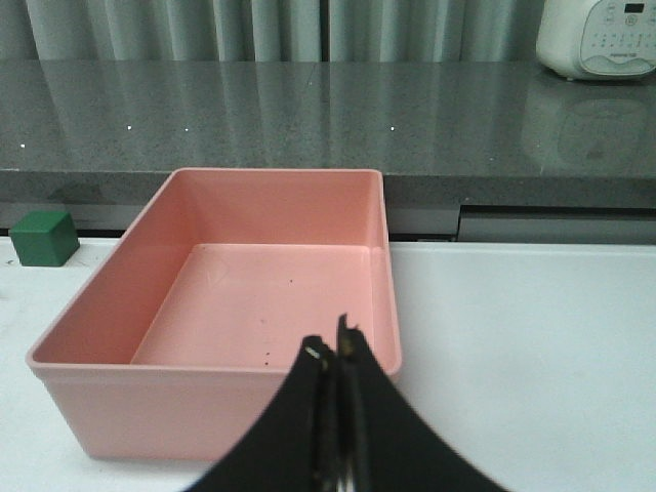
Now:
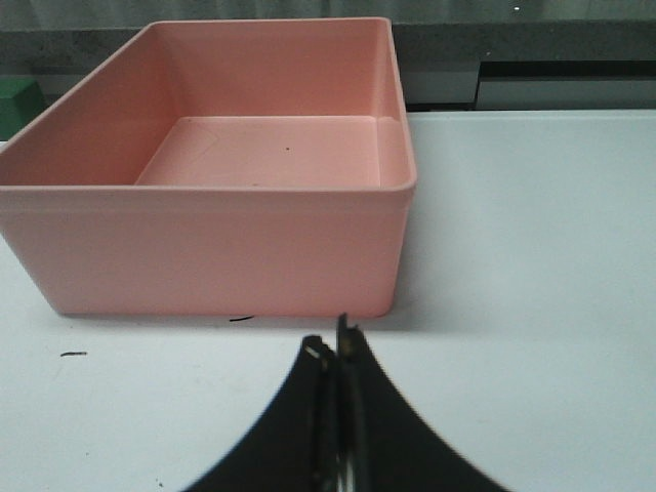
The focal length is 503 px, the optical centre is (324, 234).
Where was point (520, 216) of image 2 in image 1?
[494, 360]
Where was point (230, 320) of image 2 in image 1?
hidden
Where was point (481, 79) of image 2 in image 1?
[462, 216]
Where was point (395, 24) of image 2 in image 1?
[385, 174]
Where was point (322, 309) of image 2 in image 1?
hidden
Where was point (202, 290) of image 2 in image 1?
[216, 442]
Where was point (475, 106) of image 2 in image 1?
[457, 237]
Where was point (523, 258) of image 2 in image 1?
[496, 405]
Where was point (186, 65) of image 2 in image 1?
[203, 203]
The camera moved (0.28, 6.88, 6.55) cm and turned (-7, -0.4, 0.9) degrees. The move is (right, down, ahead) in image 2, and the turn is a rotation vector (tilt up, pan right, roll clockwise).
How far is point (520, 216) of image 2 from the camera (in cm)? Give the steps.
Same point in image 1: (494, 360)
Lens distortion: small
Corrected for the turn = (494, 360) rotated by (7, 0.4, -0.9) degrees = (496, 294)
Shift in y = 294 - 216 = 78 px
Pixels from centre = 294 - 234 = 60 px
Depth = (focal length × move down - pixels from centre × move ahead) / shift = (503 × 6.88 - 60 × 6.55) / 78 = (3460.64 - 393) / 78 = 3067.64 / 78 = 39.3 cm
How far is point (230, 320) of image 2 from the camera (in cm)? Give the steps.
Same point in image 1: hidden, so can't triangulate
Estimated depth ≈ 32.0 cm
